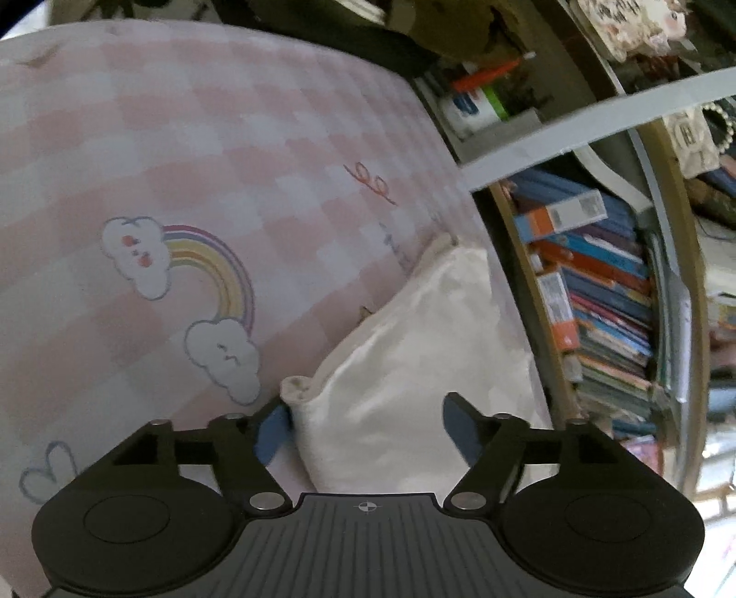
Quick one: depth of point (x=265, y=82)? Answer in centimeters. 19.9 cm
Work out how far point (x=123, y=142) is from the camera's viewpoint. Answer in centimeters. 11.6 cm
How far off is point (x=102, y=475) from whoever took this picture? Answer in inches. 2.1 in
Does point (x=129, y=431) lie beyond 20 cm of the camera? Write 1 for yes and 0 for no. 0
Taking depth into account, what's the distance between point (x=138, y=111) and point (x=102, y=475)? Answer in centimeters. 16.7 cm
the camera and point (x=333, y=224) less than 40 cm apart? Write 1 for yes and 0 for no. 1
